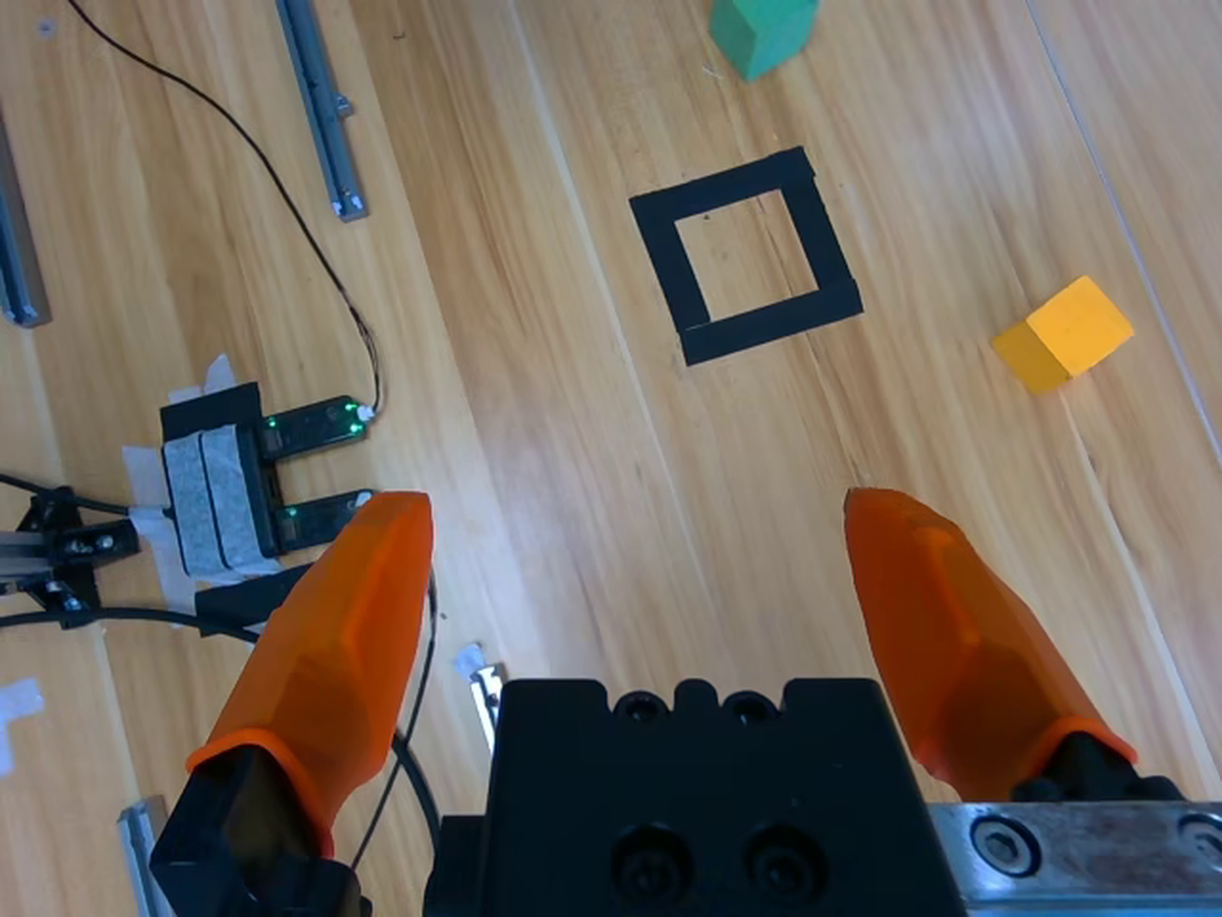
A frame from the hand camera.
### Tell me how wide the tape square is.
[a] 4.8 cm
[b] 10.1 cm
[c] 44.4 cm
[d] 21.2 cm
b

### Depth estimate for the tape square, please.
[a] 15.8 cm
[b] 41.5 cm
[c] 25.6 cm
b

